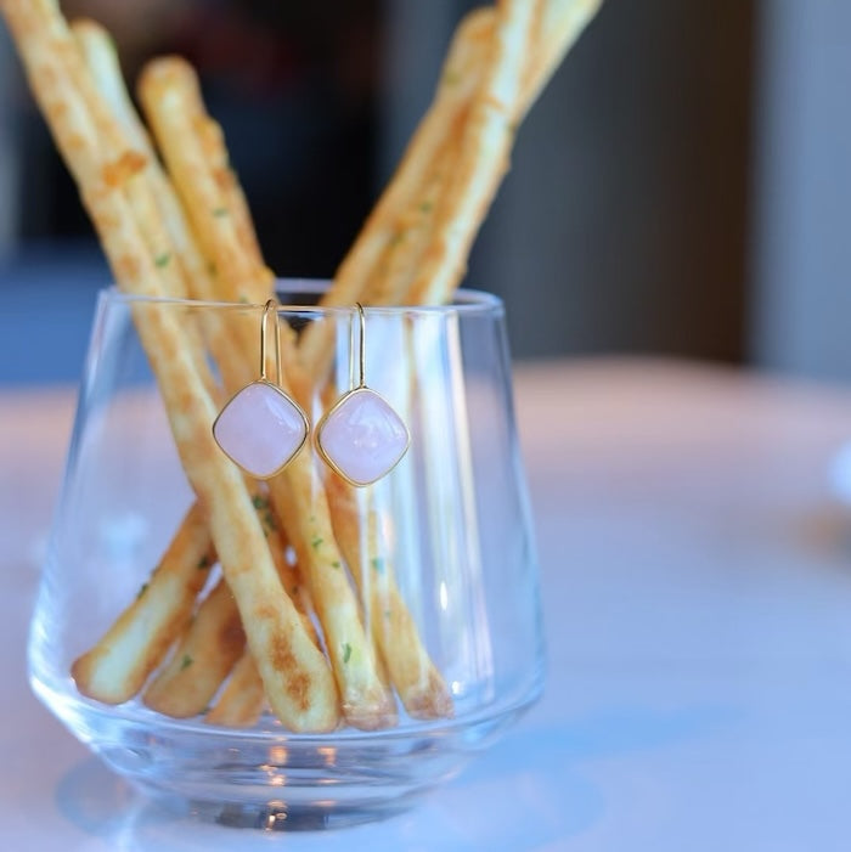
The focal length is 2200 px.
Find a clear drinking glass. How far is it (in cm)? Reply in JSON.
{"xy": [420, 530], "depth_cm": 39.3}
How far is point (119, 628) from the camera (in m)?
0.400
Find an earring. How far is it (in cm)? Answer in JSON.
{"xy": [362, 428], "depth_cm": 37.5}
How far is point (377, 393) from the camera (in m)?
0.386
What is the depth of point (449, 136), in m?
0.449
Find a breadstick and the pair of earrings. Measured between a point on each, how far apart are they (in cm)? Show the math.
Breadstick: pixel (300, 472), depth ≈ 38.9 cm
Pair of earrings: pixel (288, 428), depth ≈ 37.5 cm
Gap in the image plane ≈ 0.8 cm
Depth gap = 38.9 - 37.5 = 1.4 cm
Total distance = sqrt(gap in the image plane^2 + depth gap^2) = sqrt(0.8^2 + 1.4^2) = 1.6 cm
